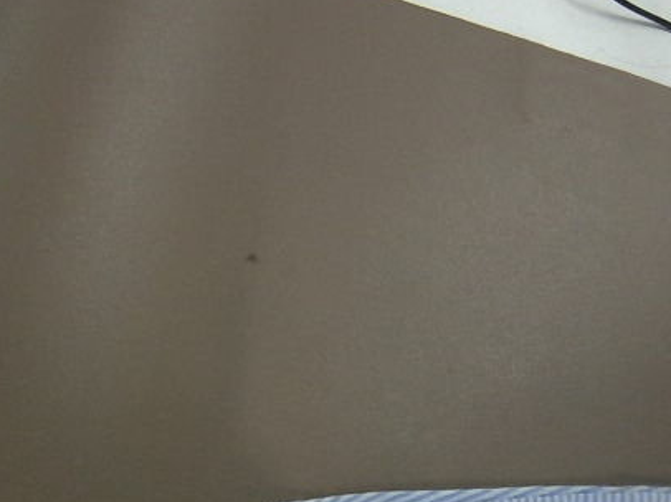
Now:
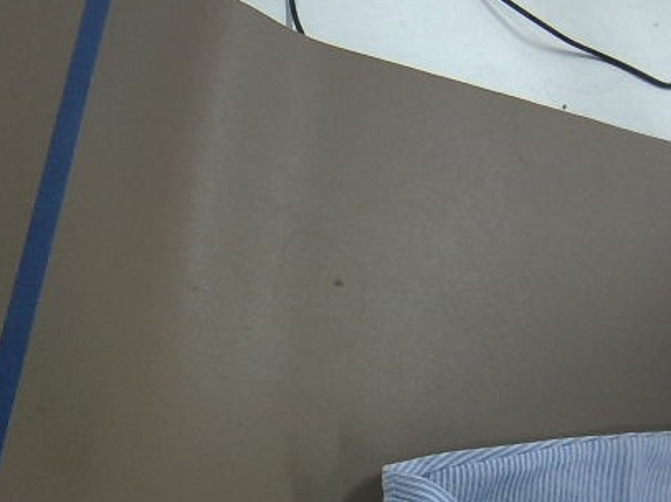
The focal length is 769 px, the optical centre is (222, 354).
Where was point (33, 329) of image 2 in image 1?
out of view
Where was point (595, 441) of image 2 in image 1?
[590, 494]
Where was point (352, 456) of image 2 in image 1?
[239, 487]
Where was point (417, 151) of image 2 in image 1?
[381, 98]
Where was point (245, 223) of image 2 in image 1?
[135, 175]
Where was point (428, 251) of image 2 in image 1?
[381, 226]
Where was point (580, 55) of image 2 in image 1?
[642, 23]
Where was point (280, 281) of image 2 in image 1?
[171, 251]
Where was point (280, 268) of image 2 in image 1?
[173, 234]
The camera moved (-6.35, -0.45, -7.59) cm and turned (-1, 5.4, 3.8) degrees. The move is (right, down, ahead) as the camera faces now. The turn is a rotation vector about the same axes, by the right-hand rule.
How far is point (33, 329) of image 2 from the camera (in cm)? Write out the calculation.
Same point in image 1: out of view, so can't triangulate
Estimated depth ≈ 28.1 cm
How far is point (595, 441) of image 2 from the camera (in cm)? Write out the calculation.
Same point in image 1: (590, 494)
Lens distortion: small
Without the rotation = (590, 494) rotated by (1, -5.4, -3.8) degrees = (511, 454)
Shift in x = 511 - 595 = -84 px
Pixels from centre = 511 - 222 = 289 px
Depth = (focal length · move right - pixels from centre · move ahead) / shift = (769 · (-6.35) - 289 · (-7.59)) / (-84) = (-4883.15 - (-2193.51)) / (-84) = -2689.64 / (-84) = 32.0 cm
